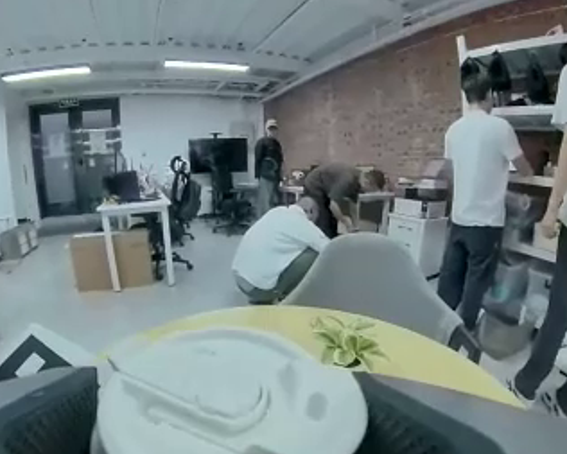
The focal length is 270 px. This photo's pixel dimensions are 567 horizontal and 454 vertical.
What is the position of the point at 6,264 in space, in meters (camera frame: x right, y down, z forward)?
(-3.514, 0.467, 2.358)

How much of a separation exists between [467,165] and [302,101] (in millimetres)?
3453

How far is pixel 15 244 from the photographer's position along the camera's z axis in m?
2.537

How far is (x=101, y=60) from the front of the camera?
280.9cm

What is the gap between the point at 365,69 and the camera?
3.207m

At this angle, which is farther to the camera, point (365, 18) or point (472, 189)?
point (365, 18)

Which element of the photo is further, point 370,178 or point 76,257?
point 370,178

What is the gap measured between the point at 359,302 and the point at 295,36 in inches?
147.53

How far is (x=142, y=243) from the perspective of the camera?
84.36 inches

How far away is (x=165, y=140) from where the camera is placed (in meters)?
4.601

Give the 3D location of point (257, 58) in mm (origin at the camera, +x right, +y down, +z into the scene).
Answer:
(-305, -2552, 3773)

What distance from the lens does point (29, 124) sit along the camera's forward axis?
3456mm

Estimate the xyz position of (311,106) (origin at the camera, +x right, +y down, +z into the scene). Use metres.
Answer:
(0.481, -1.893, 4.200)

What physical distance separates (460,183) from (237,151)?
426.9 centimetres

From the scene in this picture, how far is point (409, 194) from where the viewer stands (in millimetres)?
2609

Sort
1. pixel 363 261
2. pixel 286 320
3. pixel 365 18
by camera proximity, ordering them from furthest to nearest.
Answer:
pixel 365 18 > pixel 363 261 > pixel 286 320

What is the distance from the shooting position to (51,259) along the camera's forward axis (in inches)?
105.70

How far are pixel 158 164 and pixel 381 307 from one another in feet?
15.911

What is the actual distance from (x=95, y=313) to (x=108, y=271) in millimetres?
441

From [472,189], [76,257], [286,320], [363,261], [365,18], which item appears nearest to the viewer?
[286,320]

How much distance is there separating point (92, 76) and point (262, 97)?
3135 mm

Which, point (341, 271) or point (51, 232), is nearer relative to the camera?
point (341, 271)

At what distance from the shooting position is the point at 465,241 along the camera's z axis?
59.99 inches
